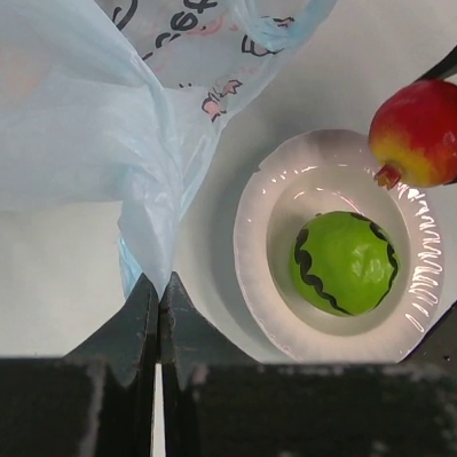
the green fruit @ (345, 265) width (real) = 7.6 cm
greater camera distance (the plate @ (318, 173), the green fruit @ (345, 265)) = the plate
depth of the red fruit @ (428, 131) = 29.5 cm
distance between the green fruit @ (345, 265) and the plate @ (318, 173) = 10.2 cm
